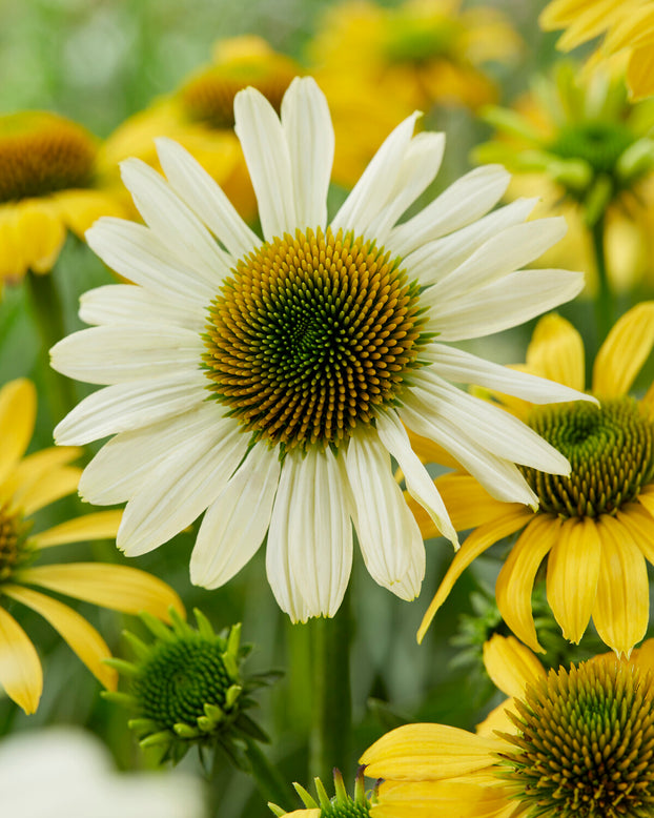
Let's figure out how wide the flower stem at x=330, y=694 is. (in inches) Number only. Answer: 0.3
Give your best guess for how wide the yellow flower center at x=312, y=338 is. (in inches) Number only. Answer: 1.6
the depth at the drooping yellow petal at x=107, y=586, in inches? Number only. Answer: 11.6
